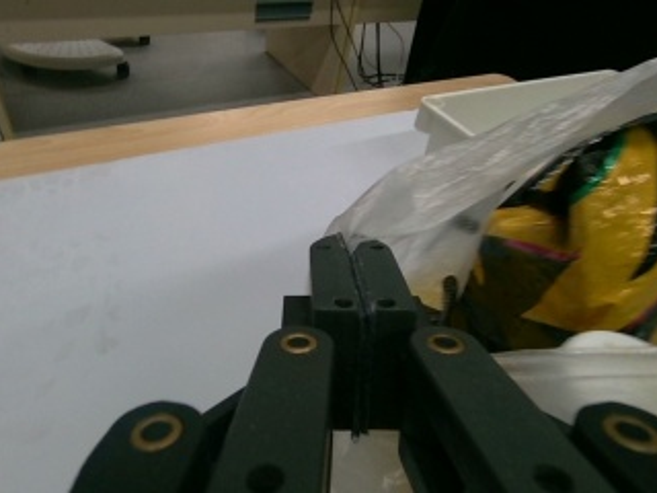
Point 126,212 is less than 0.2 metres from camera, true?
No

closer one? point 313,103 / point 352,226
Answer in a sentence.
Point 352,226 is closer to the camera.

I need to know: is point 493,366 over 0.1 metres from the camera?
No

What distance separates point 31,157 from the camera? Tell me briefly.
Looks like 0.373 metres.

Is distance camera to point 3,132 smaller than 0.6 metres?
No

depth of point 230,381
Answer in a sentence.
I'd say 0.248 metres.

